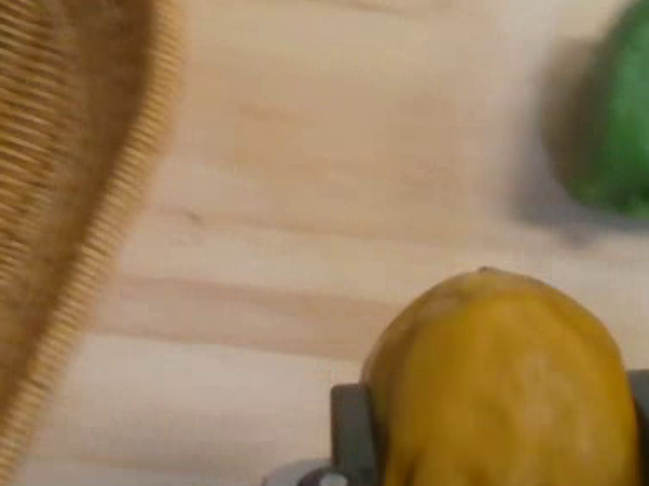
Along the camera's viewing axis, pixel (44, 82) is 404 mm out.
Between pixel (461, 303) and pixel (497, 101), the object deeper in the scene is pixel (497, 101).
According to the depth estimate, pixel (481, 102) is 407 mm from the camera.
